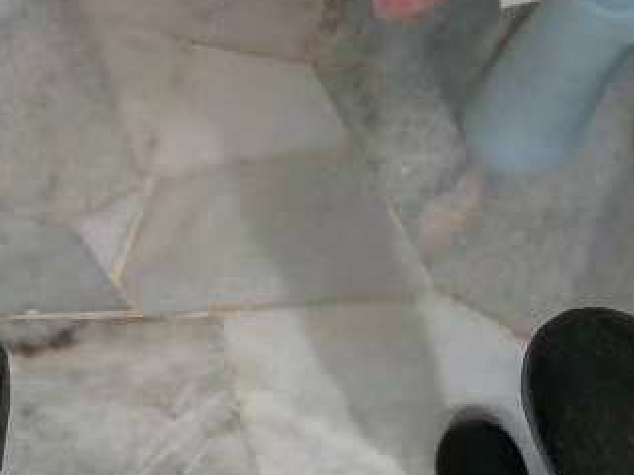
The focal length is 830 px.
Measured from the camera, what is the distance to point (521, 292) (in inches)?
25.54

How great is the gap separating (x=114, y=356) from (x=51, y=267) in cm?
9.6

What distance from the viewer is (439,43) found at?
26.05 inches

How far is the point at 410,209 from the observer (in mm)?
659

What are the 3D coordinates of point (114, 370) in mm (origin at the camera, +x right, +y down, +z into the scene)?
(-172, 114, 678)

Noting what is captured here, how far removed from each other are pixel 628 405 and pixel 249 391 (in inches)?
23.56

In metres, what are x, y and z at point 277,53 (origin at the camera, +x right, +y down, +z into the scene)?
(-0.033, -0.149, 0.676)

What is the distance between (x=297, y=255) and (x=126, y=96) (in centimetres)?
20.0

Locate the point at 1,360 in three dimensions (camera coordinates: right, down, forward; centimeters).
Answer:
(-3.8, 1.5, 9.3)

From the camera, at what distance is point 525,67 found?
18.80 inches

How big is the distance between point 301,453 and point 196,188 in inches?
9.21

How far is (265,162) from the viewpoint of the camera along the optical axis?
26.46 inches

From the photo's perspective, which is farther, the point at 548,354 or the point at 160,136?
the point at 160,136

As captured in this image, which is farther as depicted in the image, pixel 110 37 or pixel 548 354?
pixel 110 37

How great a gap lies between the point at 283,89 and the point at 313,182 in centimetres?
8.0

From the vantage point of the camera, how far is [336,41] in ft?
2.201

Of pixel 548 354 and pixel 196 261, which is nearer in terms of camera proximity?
pixel 548 354

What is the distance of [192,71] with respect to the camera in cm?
68.3

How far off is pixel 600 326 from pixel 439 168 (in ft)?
1.865

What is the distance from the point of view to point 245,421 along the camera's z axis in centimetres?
66.4

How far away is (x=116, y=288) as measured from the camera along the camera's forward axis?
0.681 meters
